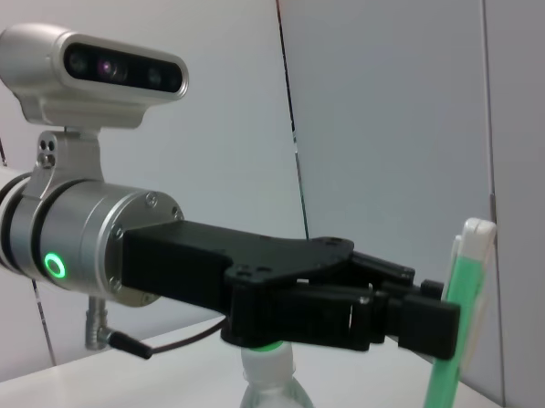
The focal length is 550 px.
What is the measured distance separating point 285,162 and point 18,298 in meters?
0.42

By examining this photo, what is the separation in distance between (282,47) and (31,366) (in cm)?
57.3

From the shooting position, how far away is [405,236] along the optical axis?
63.9cm

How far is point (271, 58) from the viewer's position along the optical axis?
0.82m

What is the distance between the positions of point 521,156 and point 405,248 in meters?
0.21

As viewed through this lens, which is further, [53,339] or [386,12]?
[53,339]

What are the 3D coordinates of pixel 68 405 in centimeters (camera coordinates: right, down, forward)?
(-23.8, 23.7, 65.7)

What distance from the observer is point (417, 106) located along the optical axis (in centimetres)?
56.8

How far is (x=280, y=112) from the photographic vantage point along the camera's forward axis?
0.84 metres

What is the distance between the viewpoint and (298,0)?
752 mm

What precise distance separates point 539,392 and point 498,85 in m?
0.28

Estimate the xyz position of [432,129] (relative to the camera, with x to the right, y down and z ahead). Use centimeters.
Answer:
(16.0, -7.5, 55.4)

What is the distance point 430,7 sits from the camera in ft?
1.71

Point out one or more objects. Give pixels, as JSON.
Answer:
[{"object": "stick", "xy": [445, 383]}]

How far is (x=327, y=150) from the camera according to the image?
0.77 meters

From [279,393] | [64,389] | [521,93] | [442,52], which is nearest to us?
[279,393]

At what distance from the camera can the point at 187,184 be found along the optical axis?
807mm

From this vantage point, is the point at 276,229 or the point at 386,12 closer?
the point at 386,12
